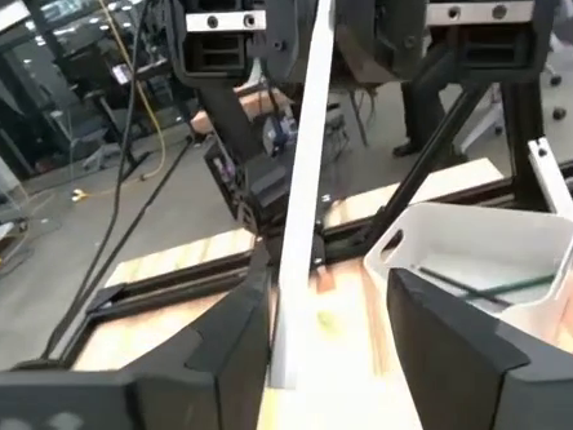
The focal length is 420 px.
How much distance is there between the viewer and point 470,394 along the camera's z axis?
0.066m

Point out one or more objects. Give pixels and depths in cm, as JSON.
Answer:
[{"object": "white bin", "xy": [479, 258], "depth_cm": 52.3}]

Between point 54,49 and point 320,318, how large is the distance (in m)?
5.117

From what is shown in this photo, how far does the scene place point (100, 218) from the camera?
4028mm

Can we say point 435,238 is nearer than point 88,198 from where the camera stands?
Yes

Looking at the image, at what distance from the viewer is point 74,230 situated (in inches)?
159.18

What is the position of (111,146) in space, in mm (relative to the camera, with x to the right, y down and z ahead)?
(-2144, -839, 5121)

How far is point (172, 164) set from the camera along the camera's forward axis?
15.261ft

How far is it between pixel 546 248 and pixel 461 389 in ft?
1.537

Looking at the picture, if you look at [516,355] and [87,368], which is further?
[87,368]

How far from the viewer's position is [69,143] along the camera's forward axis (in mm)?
4972

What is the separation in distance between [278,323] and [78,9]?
17.204ft

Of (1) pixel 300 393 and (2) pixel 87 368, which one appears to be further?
(2) pixel 87 368

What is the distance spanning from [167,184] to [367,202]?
3.657 m

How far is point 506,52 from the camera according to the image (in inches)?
8.27

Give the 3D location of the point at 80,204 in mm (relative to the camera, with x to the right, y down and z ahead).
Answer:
(-2307, -116, 4678)

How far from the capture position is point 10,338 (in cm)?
267.7

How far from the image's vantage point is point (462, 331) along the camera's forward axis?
0.070 m
